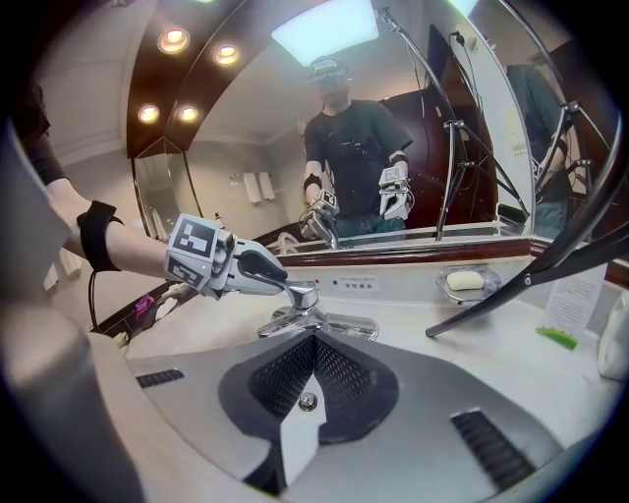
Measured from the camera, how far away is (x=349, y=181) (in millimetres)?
776

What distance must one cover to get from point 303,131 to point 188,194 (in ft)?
4.952

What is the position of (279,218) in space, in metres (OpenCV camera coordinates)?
(-0.490, -0.482, 1.980)

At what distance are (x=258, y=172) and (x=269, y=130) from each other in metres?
0.611

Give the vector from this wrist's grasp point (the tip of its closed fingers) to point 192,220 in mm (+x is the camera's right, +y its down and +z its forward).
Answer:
(-171, -101, 69)

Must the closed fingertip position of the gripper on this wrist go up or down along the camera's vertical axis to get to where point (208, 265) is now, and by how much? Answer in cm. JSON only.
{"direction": "up", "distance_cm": 3.7}

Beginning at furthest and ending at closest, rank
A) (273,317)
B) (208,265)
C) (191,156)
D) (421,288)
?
(191,156)
(273,317)
(421,288)
(208,265)

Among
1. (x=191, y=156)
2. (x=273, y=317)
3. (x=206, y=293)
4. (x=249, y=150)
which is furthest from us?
(x=249, y=150)

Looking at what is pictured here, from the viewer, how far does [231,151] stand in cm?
140.8

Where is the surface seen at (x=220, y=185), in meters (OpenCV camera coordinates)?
(-1.000, -0.724, 1.334)

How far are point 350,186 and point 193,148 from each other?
1615mm

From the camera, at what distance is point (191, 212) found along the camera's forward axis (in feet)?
3.703

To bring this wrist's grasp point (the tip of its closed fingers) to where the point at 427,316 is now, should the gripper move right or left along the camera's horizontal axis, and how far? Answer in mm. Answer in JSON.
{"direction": "right", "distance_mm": 220}

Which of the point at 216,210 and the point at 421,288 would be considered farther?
the point at 216,210

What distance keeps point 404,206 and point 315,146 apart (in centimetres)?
62.2

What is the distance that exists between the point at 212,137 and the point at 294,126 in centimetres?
100.3

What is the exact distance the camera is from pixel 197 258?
166 mm

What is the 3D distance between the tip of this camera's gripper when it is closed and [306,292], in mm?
161

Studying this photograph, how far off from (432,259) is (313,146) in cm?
84.1

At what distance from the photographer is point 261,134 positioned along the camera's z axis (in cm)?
159.6

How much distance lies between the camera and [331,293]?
0.378m

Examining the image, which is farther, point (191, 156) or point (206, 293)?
point (191, 156)

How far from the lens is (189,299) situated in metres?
0.683

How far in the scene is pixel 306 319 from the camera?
262 mm

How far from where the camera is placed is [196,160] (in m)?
1.106

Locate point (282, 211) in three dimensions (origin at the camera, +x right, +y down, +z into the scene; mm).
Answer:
(-460, -590, 2019)

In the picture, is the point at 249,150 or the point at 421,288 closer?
the point at 421,288
